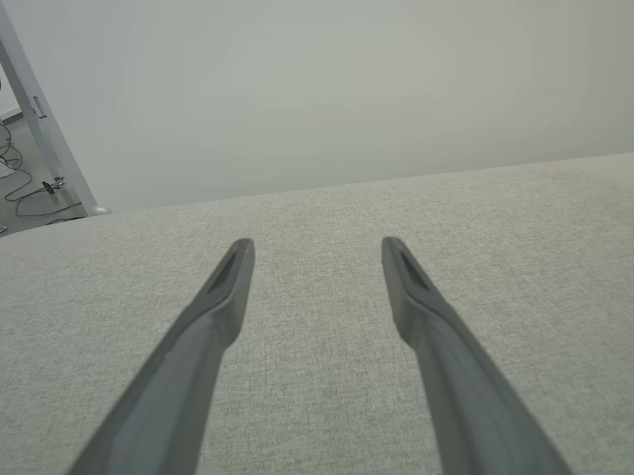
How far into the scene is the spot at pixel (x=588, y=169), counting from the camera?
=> about 0.379 metres
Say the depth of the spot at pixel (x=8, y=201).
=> about 1.228 metres
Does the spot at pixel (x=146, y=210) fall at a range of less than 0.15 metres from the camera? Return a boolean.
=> false
